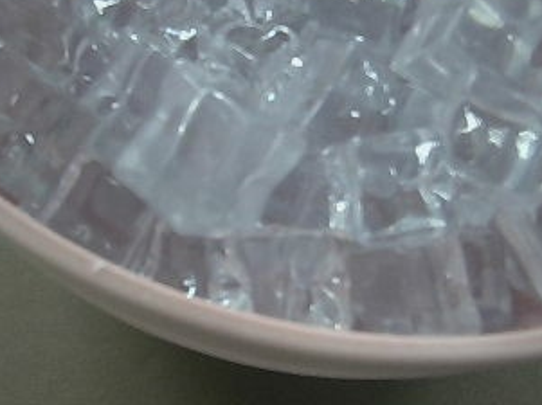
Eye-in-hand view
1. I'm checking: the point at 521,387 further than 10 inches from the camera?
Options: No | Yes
No
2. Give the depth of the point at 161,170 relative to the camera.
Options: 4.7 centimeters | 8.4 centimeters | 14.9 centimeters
14.9 centimeters
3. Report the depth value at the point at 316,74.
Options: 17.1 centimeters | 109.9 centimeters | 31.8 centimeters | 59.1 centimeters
17.1 centimeters
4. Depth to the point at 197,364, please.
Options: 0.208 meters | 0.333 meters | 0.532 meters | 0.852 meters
0.208 meters
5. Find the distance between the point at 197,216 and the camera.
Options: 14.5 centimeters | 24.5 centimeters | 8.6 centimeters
14.5 centimeters
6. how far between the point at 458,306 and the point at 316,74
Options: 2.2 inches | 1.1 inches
2.2 inches
